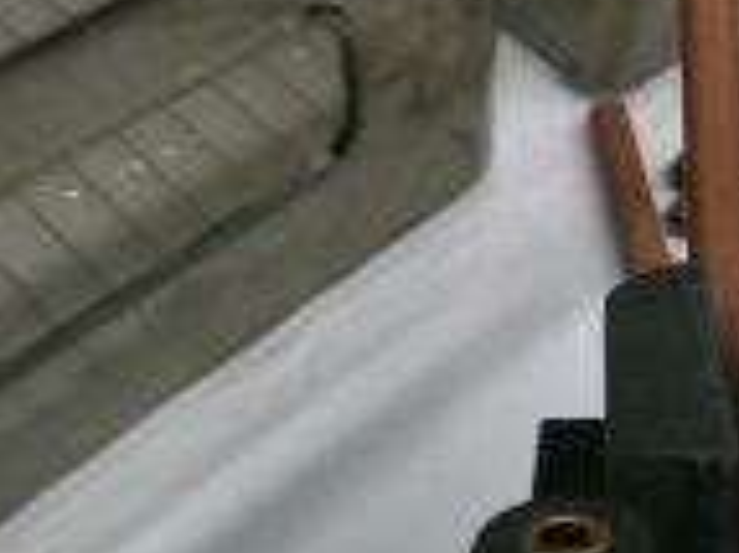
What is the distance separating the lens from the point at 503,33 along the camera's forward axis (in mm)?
237

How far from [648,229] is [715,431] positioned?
0.13 metres

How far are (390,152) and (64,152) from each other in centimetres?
6.0

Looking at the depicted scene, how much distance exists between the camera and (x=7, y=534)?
0.18 metres

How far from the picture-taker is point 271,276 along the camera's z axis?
18.8cm

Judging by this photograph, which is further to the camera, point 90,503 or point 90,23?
point 90,503

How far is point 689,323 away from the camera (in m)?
0.09

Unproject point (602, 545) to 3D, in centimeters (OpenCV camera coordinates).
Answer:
(1.4, 1.7, 6.9)

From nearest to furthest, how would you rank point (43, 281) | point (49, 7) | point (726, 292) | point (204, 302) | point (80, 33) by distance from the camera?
1. point (726, 292)
2. point (80, 33)
3. point (43, 281)
4. point (204, 302)
5. point (49, 7)

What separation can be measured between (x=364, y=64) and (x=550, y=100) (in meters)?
0.07

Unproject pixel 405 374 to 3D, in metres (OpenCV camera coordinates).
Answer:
(0.007, 0.017, 0.193)

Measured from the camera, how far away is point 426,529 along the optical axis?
6.97 inches

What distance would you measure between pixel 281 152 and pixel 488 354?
0.05 metres

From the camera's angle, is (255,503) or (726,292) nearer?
(726,292)

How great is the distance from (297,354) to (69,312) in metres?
0.04

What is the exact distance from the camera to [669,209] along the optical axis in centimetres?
20.8

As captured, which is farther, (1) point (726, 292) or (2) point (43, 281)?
(2) point (43, 281)

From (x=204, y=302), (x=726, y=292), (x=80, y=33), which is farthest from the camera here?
(x=204, y=302)

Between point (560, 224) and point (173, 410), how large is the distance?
2.94 inches

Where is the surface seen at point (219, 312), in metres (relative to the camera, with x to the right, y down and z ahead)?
(-0.022, 0.006, 0.185)

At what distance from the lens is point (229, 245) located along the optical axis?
0.17 metres

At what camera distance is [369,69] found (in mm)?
169

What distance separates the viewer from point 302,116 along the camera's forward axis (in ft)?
0.54
